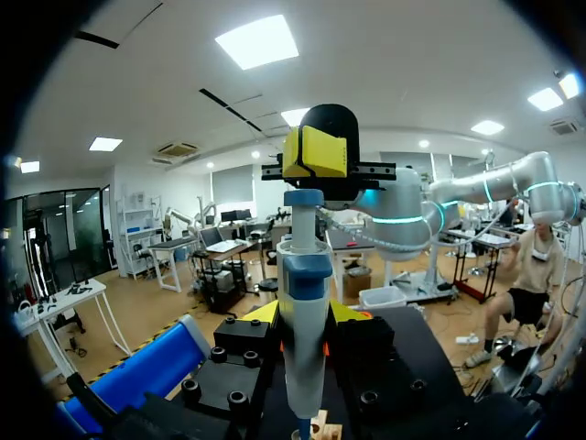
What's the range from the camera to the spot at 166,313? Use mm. Maybe 1853mm.
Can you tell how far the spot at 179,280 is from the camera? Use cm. Somewhere near 298.1cm.
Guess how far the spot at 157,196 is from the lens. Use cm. The spot at 157,196 sits about 385.7cm away.
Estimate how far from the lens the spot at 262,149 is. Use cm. 422.0cm.
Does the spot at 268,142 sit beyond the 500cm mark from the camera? no
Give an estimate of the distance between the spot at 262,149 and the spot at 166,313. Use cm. ~385.4cm
